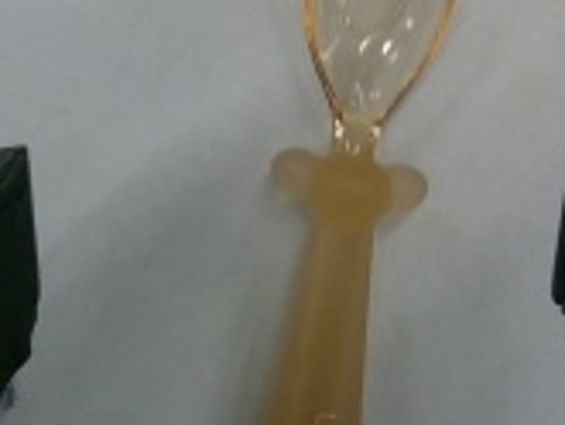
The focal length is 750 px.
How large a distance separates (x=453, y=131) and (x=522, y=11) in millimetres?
27

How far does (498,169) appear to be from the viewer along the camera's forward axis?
14.6 cm

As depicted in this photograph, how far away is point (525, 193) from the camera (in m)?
0.147

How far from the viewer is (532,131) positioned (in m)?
0.146

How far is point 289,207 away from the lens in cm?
14.1

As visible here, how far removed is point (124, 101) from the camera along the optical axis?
13.5cm

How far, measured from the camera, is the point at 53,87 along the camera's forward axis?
0.133m

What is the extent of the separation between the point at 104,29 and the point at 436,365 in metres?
0.089

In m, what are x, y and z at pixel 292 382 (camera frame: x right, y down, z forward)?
(0.002, 0.030, 0.135)

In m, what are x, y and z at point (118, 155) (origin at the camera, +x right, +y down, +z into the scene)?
(-0.030, -0.011, 0.135)

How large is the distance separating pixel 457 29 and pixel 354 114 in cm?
2.7

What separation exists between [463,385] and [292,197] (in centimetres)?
4.9

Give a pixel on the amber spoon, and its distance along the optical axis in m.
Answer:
(354, 241), 0.136 m

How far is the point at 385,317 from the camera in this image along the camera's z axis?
14.5cm

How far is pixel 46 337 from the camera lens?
0.445ft
